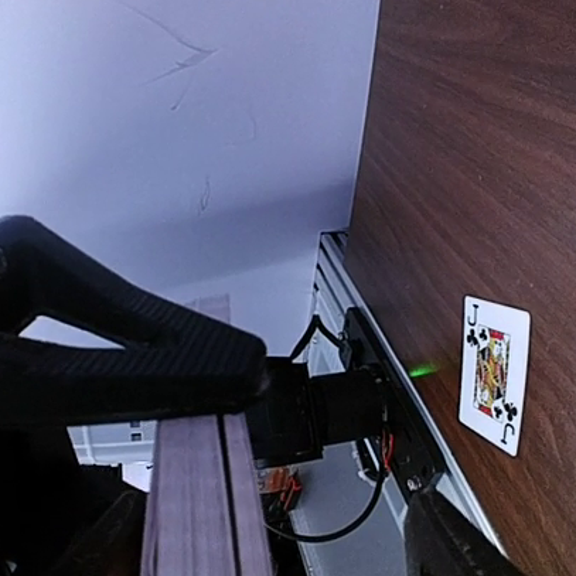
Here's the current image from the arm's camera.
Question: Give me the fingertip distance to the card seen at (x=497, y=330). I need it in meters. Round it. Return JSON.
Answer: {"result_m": 0.21}

